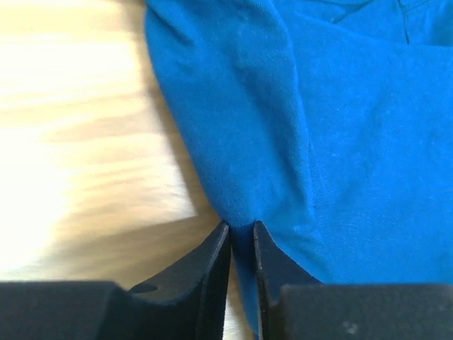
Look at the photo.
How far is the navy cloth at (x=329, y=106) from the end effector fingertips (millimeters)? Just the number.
86

